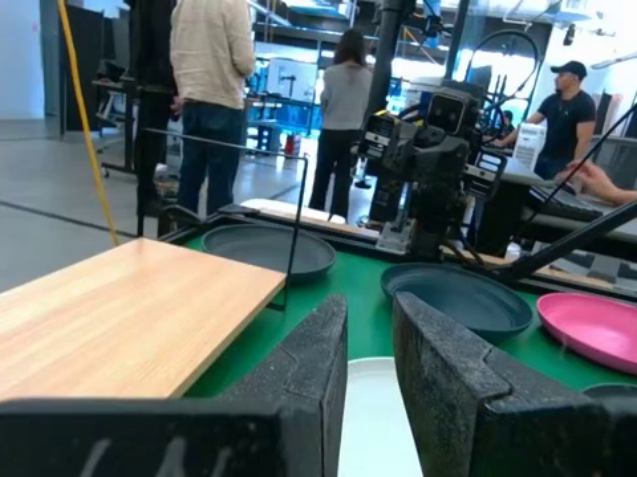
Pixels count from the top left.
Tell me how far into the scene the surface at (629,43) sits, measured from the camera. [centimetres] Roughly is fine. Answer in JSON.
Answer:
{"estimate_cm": 443}
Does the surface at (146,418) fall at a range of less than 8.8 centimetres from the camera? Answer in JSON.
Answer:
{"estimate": true}
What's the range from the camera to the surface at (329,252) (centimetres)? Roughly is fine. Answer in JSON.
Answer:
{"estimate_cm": 66}
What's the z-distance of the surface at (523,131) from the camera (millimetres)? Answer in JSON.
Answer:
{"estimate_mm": 3109}
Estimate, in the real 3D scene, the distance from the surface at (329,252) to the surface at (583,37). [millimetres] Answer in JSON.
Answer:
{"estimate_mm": 5384}
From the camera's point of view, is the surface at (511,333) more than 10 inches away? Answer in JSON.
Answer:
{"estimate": true}
